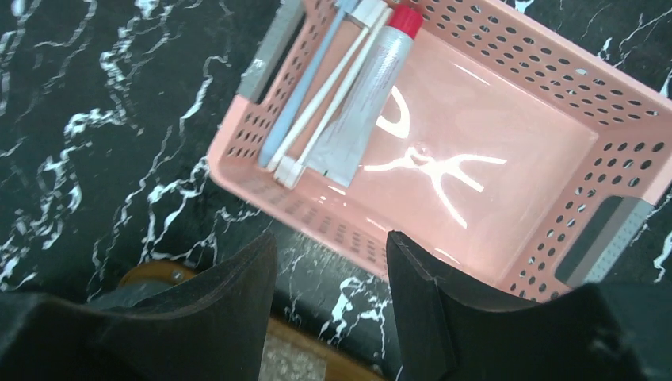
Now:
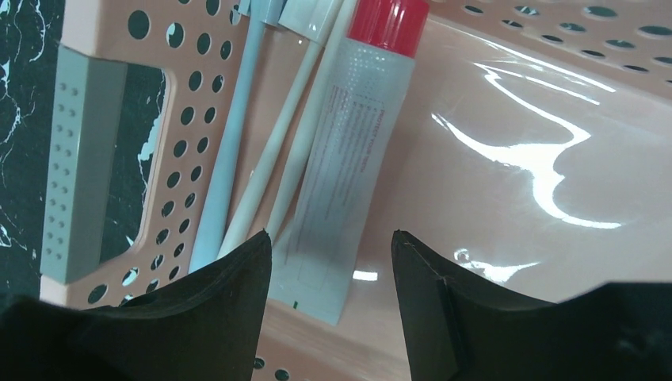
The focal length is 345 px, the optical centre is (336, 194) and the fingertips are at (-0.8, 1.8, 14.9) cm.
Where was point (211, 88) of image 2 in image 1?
[312, 37]
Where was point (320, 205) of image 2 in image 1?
[359, 104]
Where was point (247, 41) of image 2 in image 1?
[334, 20]
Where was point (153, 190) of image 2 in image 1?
[280, 77]
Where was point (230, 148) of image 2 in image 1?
[310, 72]
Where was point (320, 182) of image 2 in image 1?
[362, 90]
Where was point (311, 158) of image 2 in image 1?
[358, 78]
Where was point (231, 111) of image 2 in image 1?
[317, 53]
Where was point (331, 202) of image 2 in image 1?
[365, 102]
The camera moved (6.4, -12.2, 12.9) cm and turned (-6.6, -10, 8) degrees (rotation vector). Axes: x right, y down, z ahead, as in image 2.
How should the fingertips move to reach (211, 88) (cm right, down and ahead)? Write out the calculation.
Match in image 1: (312, 37)
Lens distortion: small
With the camera's turn undone = (312, 37) rotated by (6.6, 10, -8) degrees = (347, -12)
Disparity in x = 347 - 211 = 136 px
Pixels from centre = 347 - 336 = 11 px
Depth = (focal length * move right - pixels from centre * move ahead) / disparity = (345 * 6.4 - 11 * 12.9) / 136 = (2208 - 141.9) / 136 = 2066.1 / 136 = 15.2 cm
Right of the camera = (x - centre x) * depth / focal length = (211 - 336) * 15.2 / 345 = -5.5 cm
Down from the camera = (y - centre y) * depth / focal length = (88 - 194) * 15.2 / 345 = -4.7 cm
Offset = (right, down, depth) - fingertips = (-5.5, -4.7, 15.2) - (-0.8, 1.8, 14.9) = (-4.7, -6.5, 0.3) cm
If I closed now, would that point be between the fingertips? no
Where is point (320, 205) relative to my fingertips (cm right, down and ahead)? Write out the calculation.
Match in image 1: (359, 104)
Lens distortion: small
With the camera's turn undone = (359, 104) rotated by (6.6, 10, -8) degrees = (406, 50)
Disparity in y = 50 - 205 = -155 px
Pixels from centre = 50 - 194 = -144 px
Depth = (focal length * move down - pixels from centre * move ahead) / disparity = (345 * (-12.2) - (-144) * 12.9) / (-155) = (-4209 - (-1857.6)) / (-155) = -2351.4 / (-155) = 15.2 cm
Right of the camera = (x - centre x) * depth / focal length = (320 - 336) * 15.2 / 345 = -0.7 cm
Down from the camera = (y - centre y) * depth / focal length = (205 - 194) * 15.2 / 345 = 0.5 cm
Offset = (right, down, depth) - fingertips = (-0.7, 0.5, 15.2) - (-0.8, 1.8, 14.9) = (0.1, -1.3, 0.3) cm
If I closed now, would that point be between the fingertips? maybe
